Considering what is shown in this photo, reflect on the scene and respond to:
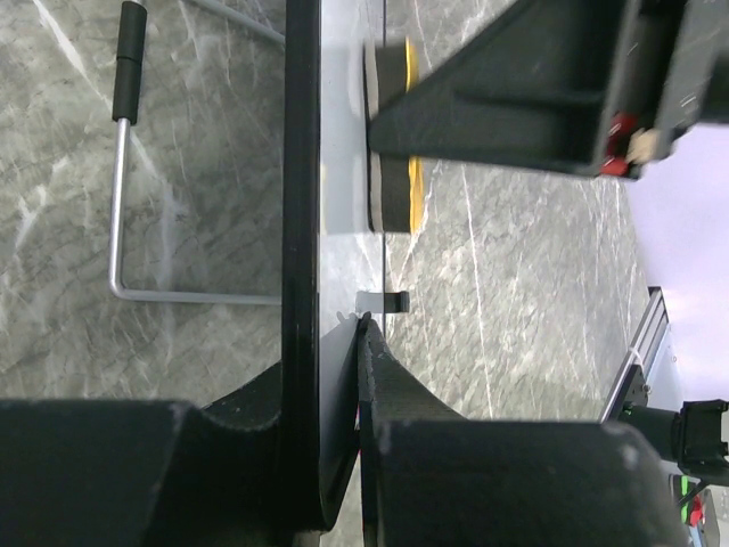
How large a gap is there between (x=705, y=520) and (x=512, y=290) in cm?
73.8

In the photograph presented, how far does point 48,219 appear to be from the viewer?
0.18 metres

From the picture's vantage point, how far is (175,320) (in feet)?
0.70

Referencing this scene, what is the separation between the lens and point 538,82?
0.15 metres

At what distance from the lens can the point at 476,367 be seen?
0.38m

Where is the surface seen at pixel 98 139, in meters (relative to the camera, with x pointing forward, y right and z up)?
(0.193, -0.116, 0.060)

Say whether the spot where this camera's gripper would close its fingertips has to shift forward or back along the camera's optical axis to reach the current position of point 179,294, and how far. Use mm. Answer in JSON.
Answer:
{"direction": "forward", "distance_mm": 65}

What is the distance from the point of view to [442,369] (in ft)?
1.14

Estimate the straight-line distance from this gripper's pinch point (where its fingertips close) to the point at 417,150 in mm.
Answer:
71

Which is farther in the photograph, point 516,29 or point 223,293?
point 223,293

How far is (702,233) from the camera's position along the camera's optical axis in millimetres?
676

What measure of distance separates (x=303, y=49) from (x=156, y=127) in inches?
6.12

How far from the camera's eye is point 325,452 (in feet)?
0.28

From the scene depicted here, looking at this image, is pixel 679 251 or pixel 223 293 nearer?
pixel 223 293

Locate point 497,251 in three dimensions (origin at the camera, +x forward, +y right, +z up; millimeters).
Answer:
(410, 124, 23)

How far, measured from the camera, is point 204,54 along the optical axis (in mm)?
228

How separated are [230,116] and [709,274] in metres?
0.78

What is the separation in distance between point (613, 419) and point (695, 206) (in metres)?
0.35

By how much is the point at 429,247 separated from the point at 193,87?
0.20 m

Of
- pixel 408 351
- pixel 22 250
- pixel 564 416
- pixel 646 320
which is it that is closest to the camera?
pixel 22 250

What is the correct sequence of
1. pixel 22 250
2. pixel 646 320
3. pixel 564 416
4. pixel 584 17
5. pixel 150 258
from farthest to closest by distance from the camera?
pixel 646 320 → pixel 564 416 → pixel 150 258 → pixel 22 250 → pixel 584 17

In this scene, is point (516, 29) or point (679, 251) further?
point (679, 251)

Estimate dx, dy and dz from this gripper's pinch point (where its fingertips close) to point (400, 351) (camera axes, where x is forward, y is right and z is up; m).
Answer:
(0.168, 0.032, -0.036)

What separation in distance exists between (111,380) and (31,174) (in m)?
0.09

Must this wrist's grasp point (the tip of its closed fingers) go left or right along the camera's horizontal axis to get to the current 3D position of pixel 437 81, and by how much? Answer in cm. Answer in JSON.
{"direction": "right", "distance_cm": 3.2}

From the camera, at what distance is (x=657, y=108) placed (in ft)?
0.44

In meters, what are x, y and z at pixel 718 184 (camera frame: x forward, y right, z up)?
(0.631, 0.508, 0.132)
